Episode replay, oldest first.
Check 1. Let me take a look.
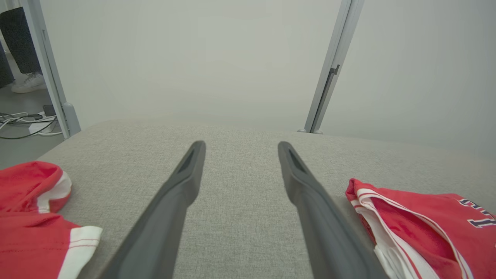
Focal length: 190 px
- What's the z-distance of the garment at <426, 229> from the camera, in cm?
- 19.6 cm
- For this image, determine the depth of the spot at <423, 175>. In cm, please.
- 34.4 cm
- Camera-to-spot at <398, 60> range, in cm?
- 63.7 cm
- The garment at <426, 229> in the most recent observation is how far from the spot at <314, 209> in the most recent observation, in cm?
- 23.0 cm
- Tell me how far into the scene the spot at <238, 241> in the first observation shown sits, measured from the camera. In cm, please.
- 20.4 cm
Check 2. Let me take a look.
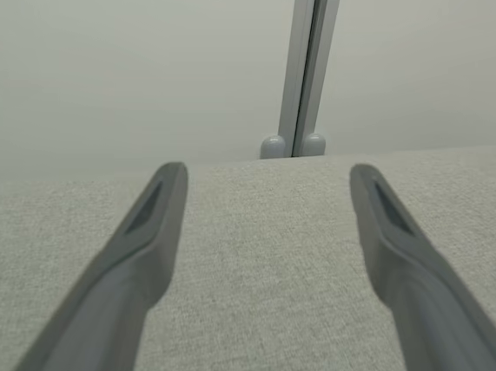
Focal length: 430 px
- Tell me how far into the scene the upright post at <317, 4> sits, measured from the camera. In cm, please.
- 56.9 cm
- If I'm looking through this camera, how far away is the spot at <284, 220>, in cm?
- 28.1 cm
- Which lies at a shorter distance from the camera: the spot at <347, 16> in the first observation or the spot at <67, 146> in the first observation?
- The spot at <67, 146> in the first observation
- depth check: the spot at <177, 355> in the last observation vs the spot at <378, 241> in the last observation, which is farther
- The spot at <177, 355> in the last observation
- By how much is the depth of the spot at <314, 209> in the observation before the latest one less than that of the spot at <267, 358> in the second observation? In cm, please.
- 13.0 cm
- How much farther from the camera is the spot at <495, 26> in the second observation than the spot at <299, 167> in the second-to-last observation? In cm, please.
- 54.5 cm
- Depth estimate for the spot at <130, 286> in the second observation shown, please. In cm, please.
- 7.6 cm
